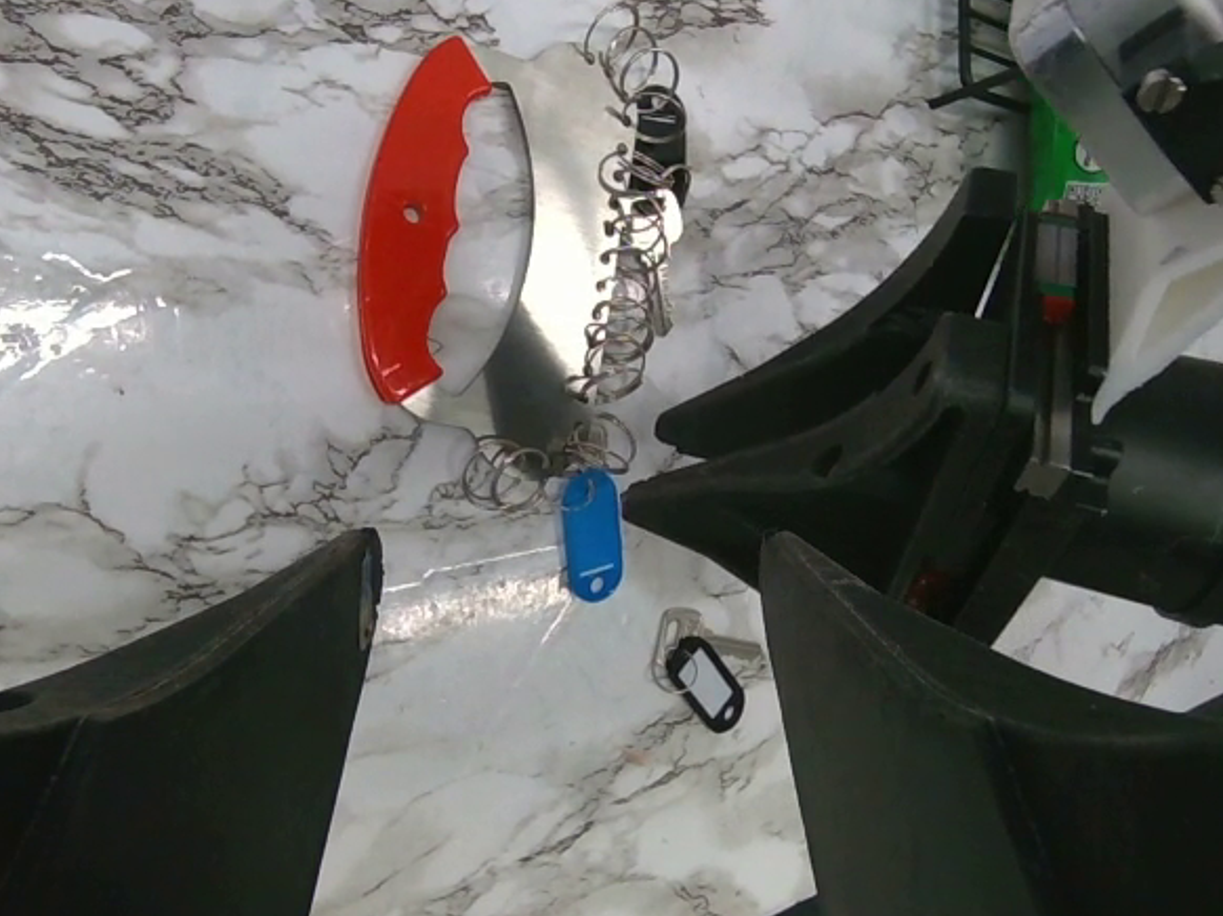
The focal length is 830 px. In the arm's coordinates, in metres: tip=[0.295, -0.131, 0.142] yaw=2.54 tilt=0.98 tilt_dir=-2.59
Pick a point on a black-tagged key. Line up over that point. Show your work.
Black-tagged key: pixel (705, 677)
Going straight down, the gripper lands at: (377, 500)
Gap right in the image ≈ 0.128 m
Gap up in the image ≈ -0.075 m
Image right, in the arm's axes = (cos(yaw), sin(yaw)) = (cos(2.54), sin(2.54)) = (-0.824, 0.566)
Image up, in the arm's axes = (-sin(yaw), cos(yaw)) = (-0.566, -0.824)
Move = gap right · image right + gap up · image up = 0.128 · (-0.824, 0.566) + (-0.075) · (-0.566, -0.824) = (-0.063, 0.134) m
Target = tip + move = (0.295, -0.131) + (-0.063, 0.134) = (0.232, 0.003) m
Length of the move = √((-0.063)² + 0.134²) = 0.148 m
Lined up before the move (within 0.02 m)? 0.148 ≥ 0.02, so no
